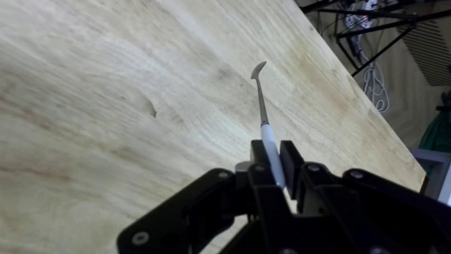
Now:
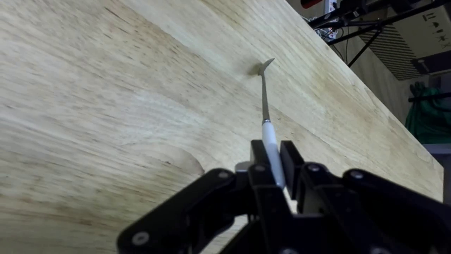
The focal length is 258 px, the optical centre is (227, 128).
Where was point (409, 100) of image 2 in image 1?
[437, 108]
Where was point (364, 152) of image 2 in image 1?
[330, 135]
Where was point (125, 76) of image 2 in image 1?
[95, 18]
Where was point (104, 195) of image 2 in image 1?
[64, 110]
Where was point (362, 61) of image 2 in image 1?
[394, 57]
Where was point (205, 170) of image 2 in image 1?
[157, 112]
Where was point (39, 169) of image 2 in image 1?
[13, 77]
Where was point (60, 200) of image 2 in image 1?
[27, 104]
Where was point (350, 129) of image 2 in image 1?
[319, 111]
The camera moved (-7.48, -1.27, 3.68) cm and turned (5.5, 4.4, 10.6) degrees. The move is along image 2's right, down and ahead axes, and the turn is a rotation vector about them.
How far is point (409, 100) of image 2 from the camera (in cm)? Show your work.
In image 1: (437, 108)
Lens distortion: small
Without the rotation = (437, 108) rotated by (-5.5, -4.4, -10.6) degrees = (400, 99)
Shift in x = 400 - 409 = -9 px, too small to triangulate
Depth ≈ 263.6 cm
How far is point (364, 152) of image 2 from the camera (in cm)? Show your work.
In image 1: (330, 135)
Lens distortion: small
Without the rotation = (330, 135) rotated by (-5.5, -4.4, -10.6) degrees = (310, 142)
Shift in x = 310 - 364 = -54 px
Pixels from centre = 310 - 227 = 83 px
Depth = (focal length × move right - pixels from centre × move ahead) / shift = (258 × (-7.48) - 83 × 3.68) / (-54) = (-1929.84 - 305.44) / (-54) = -2235.28 / (-54) = 41.4 cm
